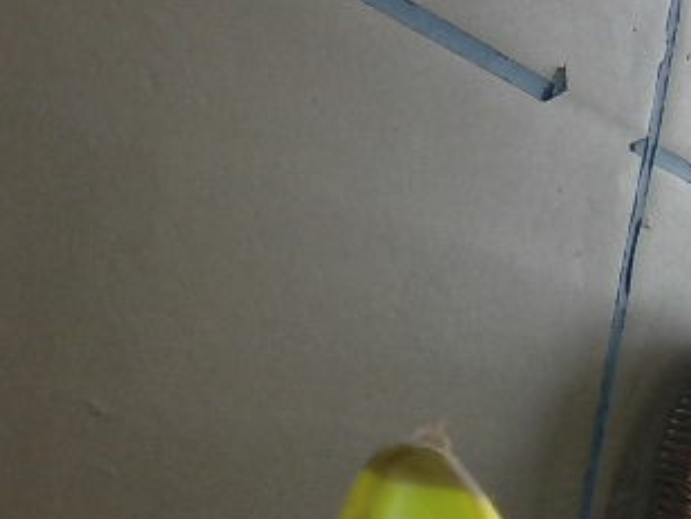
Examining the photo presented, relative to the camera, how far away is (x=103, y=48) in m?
0.31

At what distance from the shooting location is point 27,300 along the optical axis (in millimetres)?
299

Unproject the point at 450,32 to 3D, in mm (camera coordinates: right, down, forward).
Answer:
(42, -91, 417)

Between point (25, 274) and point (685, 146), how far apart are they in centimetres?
38.0

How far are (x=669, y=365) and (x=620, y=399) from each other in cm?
5.0

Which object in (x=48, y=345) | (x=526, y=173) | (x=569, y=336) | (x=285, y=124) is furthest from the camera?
(x=569, y=336)

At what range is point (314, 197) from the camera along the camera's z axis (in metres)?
0.37

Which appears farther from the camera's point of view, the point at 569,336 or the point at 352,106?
the point at 569,336

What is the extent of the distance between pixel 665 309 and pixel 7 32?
1.257 ft

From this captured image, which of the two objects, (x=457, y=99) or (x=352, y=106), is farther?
(x=457, y=99)

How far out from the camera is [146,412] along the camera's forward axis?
0.33 metres

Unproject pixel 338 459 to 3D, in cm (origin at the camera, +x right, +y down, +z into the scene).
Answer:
(-0.3, 7.5, 39.2)

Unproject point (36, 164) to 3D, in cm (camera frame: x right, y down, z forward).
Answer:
(-8.8, -2.7, 29.7)

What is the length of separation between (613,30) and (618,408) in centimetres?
18.8

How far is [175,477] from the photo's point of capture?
13.39 inches

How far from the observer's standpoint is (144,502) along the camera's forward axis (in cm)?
33.2

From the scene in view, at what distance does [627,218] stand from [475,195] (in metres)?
0.12

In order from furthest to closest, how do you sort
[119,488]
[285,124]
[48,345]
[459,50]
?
[459,50], [285,124], [119,488], [48,345]

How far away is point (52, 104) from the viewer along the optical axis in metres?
0.30

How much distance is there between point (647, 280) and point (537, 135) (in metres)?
0.12

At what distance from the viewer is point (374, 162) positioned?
39.3cm

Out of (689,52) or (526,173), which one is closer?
(526,173)

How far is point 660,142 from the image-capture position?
1.759 feet
